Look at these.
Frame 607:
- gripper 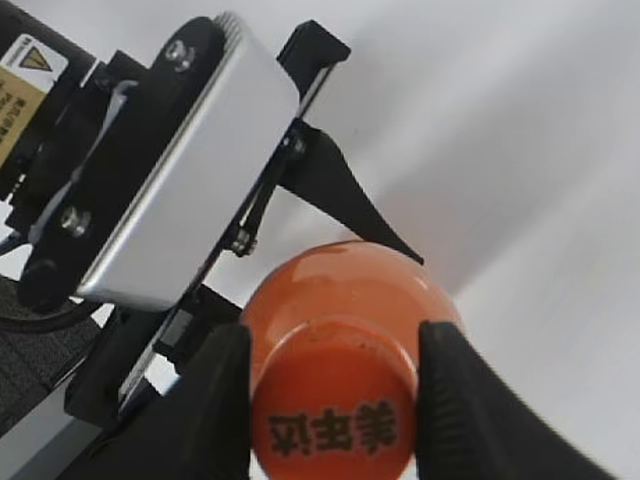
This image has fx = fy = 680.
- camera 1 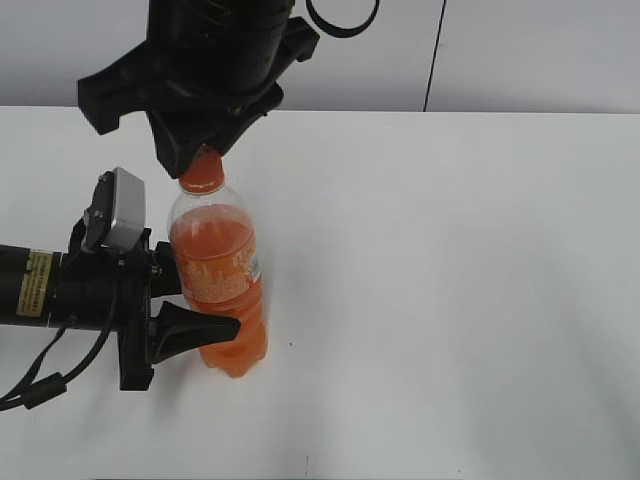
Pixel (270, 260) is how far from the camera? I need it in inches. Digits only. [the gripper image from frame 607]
14.2
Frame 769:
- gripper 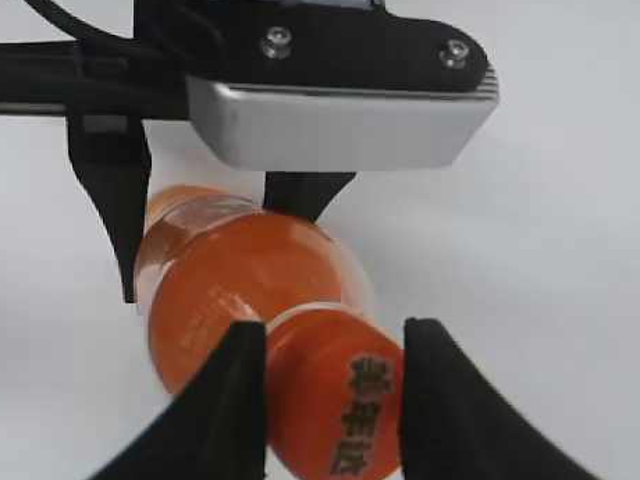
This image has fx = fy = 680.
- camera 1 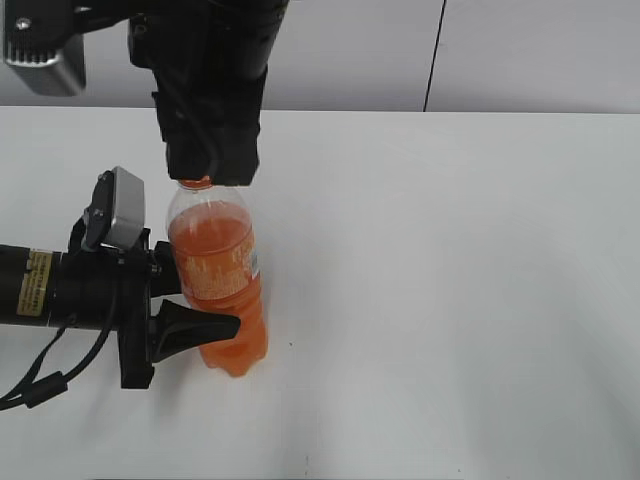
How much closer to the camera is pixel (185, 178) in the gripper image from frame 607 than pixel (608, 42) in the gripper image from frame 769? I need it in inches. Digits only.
9.8
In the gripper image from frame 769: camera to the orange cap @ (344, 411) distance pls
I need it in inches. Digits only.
4.4
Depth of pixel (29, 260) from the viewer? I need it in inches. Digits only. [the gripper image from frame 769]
13.0
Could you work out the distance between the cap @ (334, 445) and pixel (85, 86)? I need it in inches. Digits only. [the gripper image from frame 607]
5.7
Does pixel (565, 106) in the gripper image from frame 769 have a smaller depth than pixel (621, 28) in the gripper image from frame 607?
no
